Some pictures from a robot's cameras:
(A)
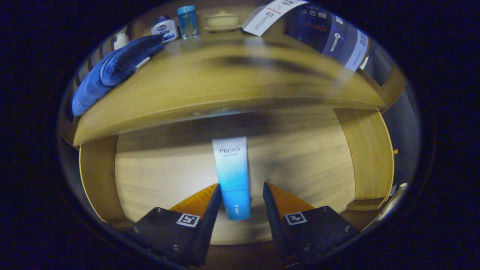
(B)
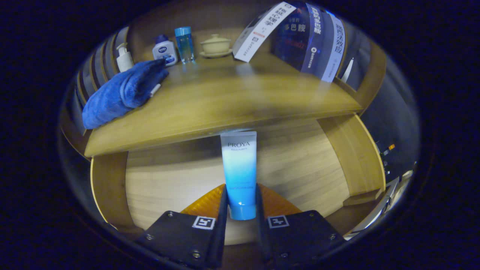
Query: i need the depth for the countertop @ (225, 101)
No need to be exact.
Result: 128 mm
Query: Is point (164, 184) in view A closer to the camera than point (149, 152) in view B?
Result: yes
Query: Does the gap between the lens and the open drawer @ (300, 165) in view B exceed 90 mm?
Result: yes
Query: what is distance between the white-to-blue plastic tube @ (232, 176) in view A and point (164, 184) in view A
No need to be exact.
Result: 114 mm
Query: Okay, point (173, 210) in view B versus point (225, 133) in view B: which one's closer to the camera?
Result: point (225, 133) in view B
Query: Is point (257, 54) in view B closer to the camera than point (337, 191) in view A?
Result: no
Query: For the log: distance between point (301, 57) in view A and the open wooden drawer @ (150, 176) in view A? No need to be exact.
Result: 291 mm
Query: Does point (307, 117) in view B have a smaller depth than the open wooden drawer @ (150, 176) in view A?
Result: yes
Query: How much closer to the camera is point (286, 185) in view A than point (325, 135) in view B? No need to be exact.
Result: 86 mm
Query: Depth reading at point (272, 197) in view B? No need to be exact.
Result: 106 mm
